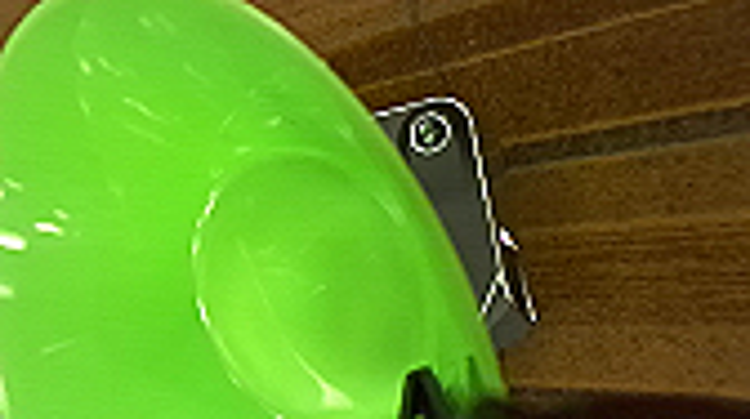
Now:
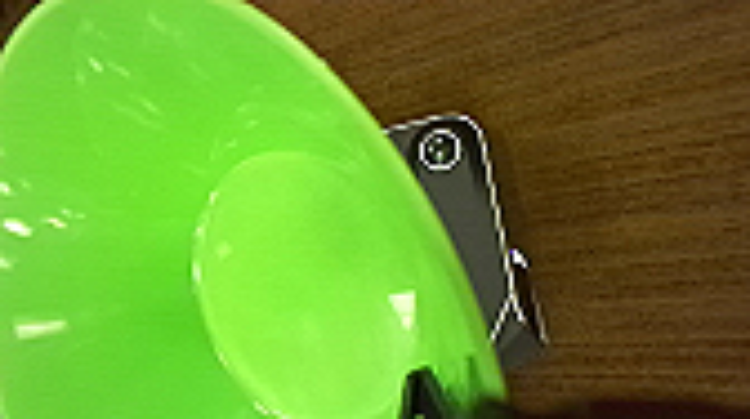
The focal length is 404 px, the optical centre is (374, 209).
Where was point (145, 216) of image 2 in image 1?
out of view
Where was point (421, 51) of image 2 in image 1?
out of view
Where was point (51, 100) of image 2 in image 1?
out of view
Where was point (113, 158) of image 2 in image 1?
out of view
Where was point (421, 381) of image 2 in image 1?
on the gripper
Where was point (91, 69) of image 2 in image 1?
out of view
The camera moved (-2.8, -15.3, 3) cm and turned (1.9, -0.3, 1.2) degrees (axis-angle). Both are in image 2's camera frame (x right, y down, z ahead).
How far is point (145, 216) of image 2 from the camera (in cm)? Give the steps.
Match in image 1: out of view, so can't triangulate
Estimated depth: about 18.2 cm
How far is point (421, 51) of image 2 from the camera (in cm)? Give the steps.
Match in image 1: out of view, so can't triangulate
Estimated depth: about 88.8 cm
